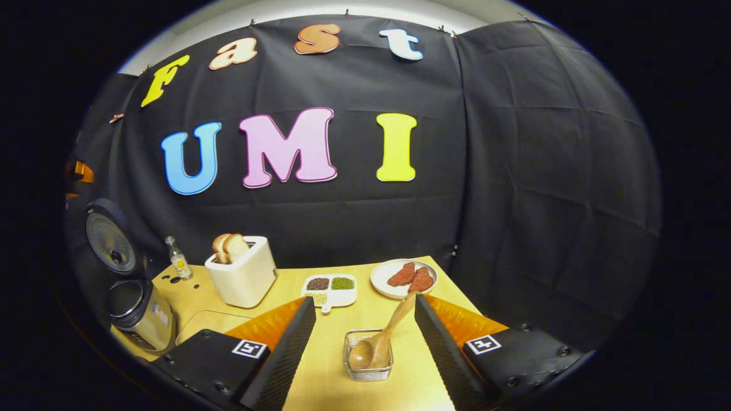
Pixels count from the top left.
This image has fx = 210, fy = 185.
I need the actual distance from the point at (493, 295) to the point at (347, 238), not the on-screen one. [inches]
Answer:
29.1 in.
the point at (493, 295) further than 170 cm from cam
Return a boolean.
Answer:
False
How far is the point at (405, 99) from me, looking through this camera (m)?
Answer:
0.726 m.
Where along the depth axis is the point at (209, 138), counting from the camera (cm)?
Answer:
56.9 cm.
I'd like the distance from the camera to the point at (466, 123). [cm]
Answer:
81.8 cm.
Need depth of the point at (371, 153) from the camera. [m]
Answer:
0.737 m.
